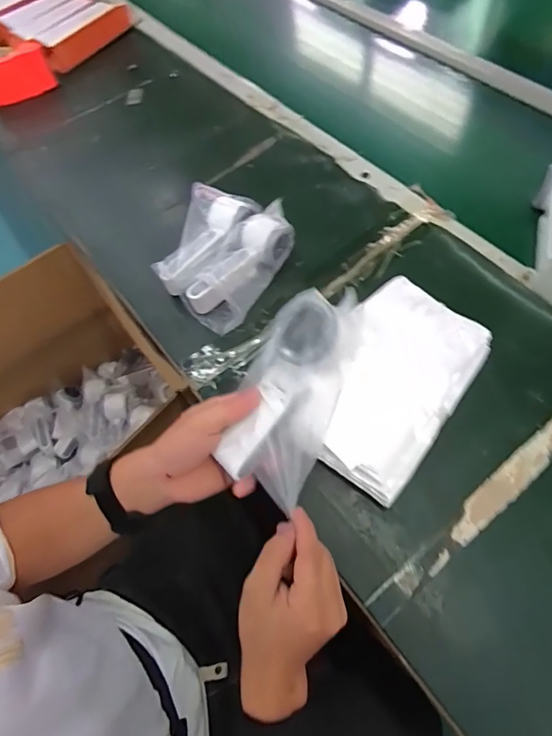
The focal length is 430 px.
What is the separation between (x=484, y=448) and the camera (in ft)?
1.550

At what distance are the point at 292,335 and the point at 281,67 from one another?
1.857 meters

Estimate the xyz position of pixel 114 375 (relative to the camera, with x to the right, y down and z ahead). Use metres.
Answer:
(-0.411, 0.019, 1.091)

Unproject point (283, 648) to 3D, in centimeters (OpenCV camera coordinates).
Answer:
(0.5, 20.5, 31.4)

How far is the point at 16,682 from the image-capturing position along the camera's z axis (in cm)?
29.0

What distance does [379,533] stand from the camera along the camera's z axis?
447 mm

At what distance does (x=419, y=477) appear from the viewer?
0.472 meters

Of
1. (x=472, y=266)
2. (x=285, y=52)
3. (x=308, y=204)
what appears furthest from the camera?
(x=285, y=52)

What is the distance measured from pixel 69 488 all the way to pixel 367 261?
1.496 feet

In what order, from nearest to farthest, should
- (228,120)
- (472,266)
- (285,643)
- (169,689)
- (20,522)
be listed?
1. (285,643)
2. (20,522)
3. (169,689)
4. (472,266)
5. (228,120)

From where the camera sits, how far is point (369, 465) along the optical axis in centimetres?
43.3

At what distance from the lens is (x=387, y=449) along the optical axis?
1.443 feet

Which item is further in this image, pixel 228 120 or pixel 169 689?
pixel 228 120

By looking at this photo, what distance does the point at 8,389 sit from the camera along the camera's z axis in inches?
37.85

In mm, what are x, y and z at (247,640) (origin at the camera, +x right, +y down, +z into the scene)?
(-22, 205, 324)

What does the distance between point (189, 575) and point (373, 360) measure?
380 mm

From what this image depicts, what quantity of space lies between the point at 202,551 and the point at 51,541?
0.235m

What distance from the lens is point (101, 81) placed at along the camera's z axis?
88.2 centimetres

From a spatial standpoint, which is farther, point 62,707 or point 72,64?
point 72,64

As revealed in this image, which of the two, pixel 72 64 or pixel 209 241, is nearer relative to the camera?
pixel 209 241

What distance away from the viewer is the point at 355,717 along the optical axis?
0.599 m

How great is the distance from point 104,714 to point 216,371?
35.1 centimetres

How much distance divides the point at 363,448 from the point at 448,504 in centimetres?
11.2
